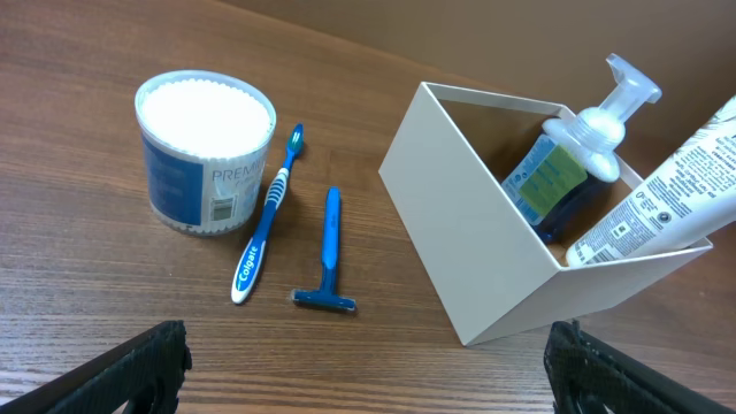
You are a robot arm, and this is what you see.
**I need the length of the container near x=202, y=188. No need to be exact. Use a full sentence.**
Tip to tip, the container near x=202, y=188 measures about 106 mm.

**More than 36 mm wide: is that true of the container near x=202, y=188?**
Yes

